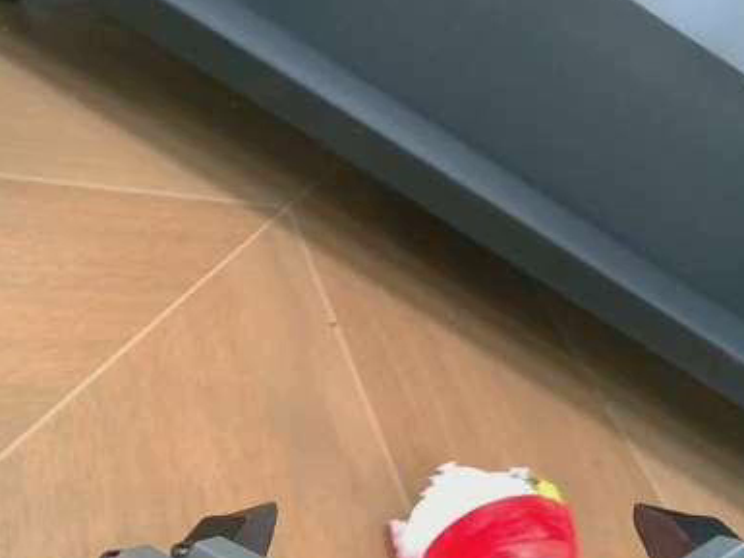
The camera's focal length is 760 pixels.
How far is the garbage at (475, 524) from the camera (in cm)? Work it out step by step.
True span ≈ 6.3 cm
Opposite edges: (391, 524), (574, 524)
Apparent span = 574 - 391 = 183 px
Depth = focal length * true span / apparent span = 760 * 6.3 / 183 = 26.2 cm
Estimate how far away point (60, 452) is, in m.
0.245
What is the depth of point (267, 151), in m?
0.400
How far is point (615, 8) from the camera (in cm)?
57.4
